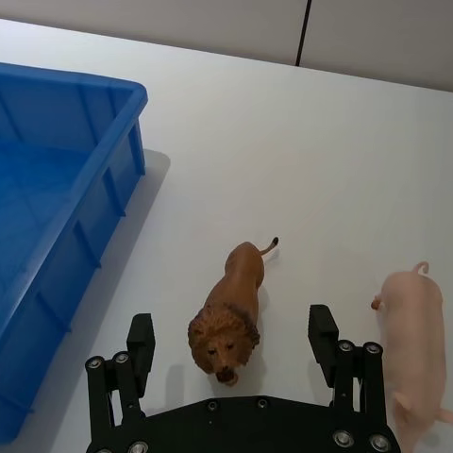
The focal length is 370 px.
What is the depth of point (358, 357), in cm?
14.7
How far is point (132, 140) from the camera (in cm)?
27.7
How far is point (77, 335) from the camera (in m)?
0.226
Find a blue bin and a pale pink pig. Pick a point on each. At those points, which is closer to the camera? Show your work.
Blue bin: pixel (31, 156), depth ≈ 32.0 cm
Pale pink pig: pixel (409, 301), depth ≈ 19.4 cm
Depths: 19.4 < 32.0
Closer to the camera: pale pink pig
